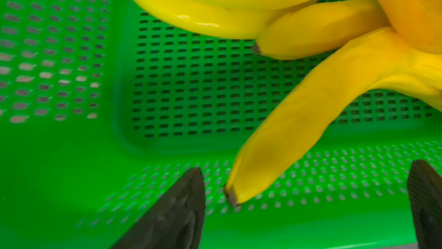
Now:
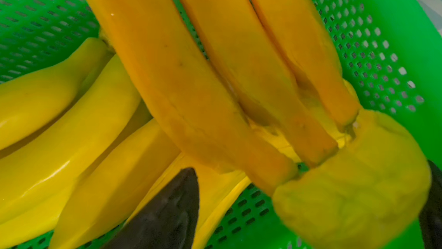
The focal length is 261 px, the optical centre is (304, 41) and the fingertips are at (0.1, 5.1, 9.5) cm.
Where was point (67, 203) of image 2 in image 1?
[268, 23]
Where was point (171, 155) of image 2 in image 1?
[353, 30]
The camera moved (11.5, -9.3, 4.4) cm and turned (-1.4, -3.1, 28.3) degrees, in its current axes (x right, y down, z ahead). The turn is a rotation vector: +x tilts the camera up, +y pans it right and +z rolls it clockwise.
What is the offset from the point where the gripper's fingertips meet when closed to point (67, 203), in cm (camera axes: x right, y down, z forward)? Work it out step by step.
Match in image 1: (268, 23)
Lens distortion: small
Corrected for the turn = (268, 23) rotated by (1.4, 3.1, -28.3) degrees = (276, 33)
Shift in x = 276 - 67 = 209 px
Pixels from centre = 276 - 304 = -28 px
Depth = (focal length * move right - pixels from centre * move ahead) / shift = (261 * 11.5 - (-28) * 4.4) / 209 = (3001.5 - (-123.2)) / 209 = 3124.7 / 209 = 15.0 cm
Right of the camera: about -13.6 cm
Down from the camera: about 8.8 cm
From the fingertips = (right, down, depth) - fingertips = (-13.6, 8.8, 15.0) - (0.1, 5.1, 9.5) = (-13.7, 3.7, 5.5) cm
Would closing now pinch that exact spot? no
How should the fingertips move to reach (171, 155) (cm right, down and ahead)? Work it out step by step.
Match in image 1: (353, 30)
Lens distortion: small
Corrected for the turn = (353, 30) rotated by (1.4, 3.1, -28.3) degrees = (355, -2)
Shift in x = 355 - 171 = 184 px
Pixels from centre = 355 - 304 = 51 px
Depth = (focal length * move right - pixels from centre * move ahead) / shift = (261 * 11.5 - 51 * 4.4) / 184 = (3001.5 - 224.4) / 184 = 2777.1 / 184 = 15.1 cm
Right of the camera: about -7.7 cm
Down from the camera: about 6.2 cm
From the fingertips = (right, down, depth) - fingertips = (-7.7, 6.2, 15.1) - (0.1, 5.1, 9.5) = (-7.8, 1.1, 5.6) cm
Would closing now pinch that exact spot? no
